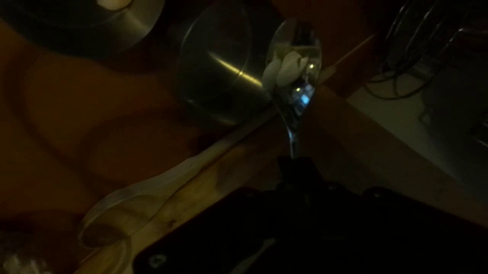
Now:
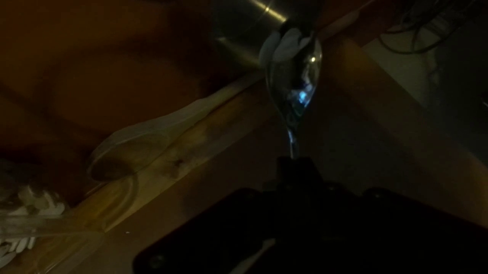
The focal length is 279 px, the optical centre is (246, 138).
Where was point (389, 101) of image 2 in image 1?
[376, 144]
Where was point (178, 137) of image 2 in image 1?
[172, 197]
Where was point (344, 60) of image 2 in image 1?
[328, 109]
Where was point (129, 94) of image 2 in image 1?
[118, 158]
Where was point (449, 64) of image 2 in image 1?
[438, 105]
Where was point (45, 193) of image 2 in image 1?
[31, 262]
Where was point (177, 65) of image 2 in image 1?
[163, 127]
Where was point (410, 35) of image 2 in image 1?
[390, 83]
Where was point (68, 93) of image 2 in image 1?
[58, 160]
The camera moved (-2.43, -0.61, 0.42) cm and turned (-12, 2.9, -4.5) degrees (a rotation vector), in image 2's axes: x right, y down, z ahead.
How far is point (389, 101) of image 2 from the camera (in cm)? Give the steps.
Match in image 1: (376, 144)
Lens distortion: small
Without the rotation = (376, 144) rotated by (12, -2.9, 4.5) degrees = (362, 95)
Parallax in x = 362 - 389 = -27 px
Pixels from centre = 362 - 246 = 116 px
Depth = (focal length * move right - pixels from centre * move ahead) / parallax = (279 * (-2.43) - 116 * 0.42) / (-27) = (-677.97 - 48.72) / (-27) = -726.69 / (-27) = 26.9 cm
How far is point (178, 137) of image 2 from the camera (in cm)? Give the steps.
Match in image 1: (172, 197)
Lens distortion: small
Without the rotation = (172, 197) rotated by (12, -2.9, 4.5) degrees = (156, 132)
Parallax in x = 156 - 178 = -22 px
Pixels from centre = 156 - 246 = -90 px
Depth = (focal length * move right - pixels from centre * move ahead) / parallax = (279 * (-2.43) - (-90) * 0.42) / (-22) = (-677.97 - (-37.8)) / (-22) = -640.17 / (-22) = 29.1 cm
